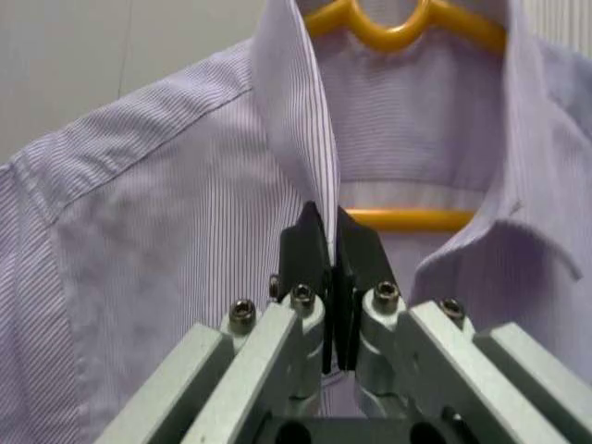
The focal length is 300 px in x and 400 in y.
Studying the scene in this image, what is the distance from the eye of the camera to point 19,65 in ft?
1.486

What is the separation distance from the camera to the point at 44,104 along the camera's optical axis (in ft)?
1.536

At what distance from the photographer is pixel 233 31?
2.217ft

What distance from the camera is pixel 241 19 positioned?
685mm

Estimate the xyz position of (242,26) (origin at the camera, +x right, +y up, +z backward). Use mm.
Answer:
(-117, 340, -688)

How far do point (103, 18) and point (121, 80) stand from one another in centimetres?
7.9

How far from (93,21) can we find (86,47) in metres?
0.038

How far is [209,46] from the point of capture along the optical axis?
64.0 cm

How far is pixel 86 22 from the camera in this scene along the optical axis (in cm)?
50.7

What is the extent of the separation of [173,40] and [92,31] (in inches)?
5.45

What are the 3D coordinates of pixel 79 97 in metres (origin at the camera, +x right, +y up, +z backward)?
(-0.359, 0.158, -0.497)

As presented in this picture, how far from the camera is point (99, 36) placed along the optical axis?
0.519m

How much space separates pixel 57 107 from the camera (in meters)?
0.478

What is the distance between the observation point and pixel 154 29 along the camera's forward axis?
1.883 feet

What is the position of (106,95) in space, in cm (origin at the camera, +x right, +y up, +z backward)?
(-32.8, 16.9, -52.4)
